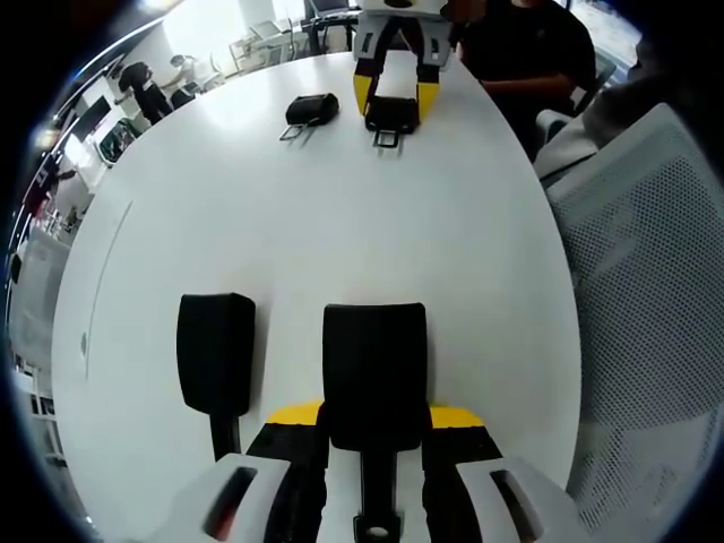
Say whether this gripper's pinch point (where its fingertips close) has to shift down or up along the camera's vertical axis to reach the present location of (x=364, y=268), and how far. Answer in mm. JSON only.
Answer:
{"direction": "up", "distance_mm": 71}

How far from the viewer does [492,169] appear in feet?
0.593

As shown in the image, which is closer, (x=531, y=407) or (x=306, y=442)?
(x=306, y=442)

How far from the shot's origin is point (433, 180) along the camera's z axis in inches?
6.95

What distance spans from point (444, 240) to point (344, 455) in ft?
0.504

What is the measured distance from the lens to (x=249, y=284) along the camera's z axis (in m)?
0.155

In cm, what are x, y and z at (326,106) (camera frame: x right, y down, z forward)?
(-5.2, -19.5, 20.1)

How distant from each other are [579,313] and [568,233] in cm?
7.3

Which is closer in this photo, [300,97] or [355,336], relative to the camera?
[355,336]

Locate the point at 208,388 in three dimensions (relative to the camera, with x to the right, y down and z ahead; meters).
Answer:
(-0.098, 0.060, 0.108)

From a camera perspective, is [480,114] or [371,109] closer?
[371,109]

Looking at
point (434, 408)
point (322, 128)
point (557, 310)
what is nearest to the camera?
point (434, 408)

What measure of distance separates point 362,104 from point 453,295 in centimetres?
21.2

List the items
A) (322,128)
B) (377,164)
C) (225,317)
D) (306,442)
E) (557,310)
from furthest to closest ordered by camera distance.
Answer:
(322,128) > (377,164) > (557,310) > (225,317) > (306,442)

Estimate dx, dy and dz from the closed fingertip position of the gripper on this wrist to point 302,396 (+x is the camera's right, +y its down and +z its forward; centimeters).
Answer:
(-4.7, 0.7, 1.4)

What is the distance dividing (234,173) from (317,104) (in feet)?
0.371

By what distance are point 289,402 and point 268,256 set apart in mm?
102

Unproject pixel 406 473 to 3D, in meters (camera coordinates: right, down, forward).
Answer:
(0.019, 0.111, 0.111)

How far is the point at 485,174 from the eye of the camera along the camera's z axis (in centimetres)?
17.8

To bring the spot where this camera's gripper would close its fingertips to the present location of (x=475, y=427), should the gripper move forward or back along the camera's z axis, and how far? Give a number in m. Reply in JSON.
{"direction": "back", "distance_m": 0.039}

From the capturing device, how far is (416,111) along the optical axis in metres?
0.190

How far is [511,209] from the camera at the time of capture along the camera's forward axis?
0.165m

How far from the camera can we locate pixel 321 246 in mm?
161

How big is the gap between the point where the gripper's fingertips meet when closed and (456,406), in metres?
0.047

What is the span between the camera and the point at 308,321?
14.5cm

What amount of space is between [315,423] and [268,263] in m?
0.118

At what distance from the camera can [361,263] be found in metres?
0.156
